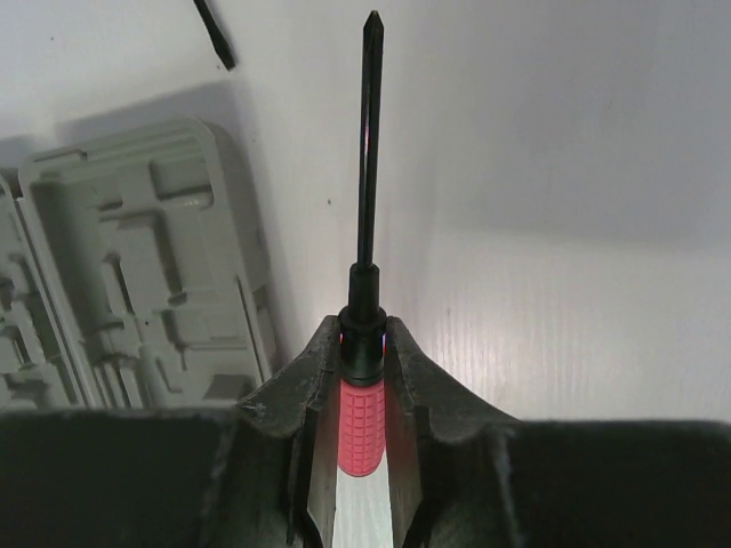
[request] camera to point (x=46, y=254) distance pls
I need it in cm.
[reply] Depth: 23.6cm.
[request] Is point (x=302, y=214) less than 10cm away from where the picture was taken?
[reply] no
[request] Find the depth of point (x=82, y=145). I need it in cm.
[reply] 20.6cm.
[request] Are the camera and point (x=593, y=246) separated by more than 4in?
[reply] yes
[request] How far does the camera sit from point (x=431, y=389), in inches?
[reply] 3.4in.
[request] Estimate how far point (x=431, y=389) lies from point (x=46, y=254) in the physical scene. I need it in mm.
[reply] Looks like 240mm.
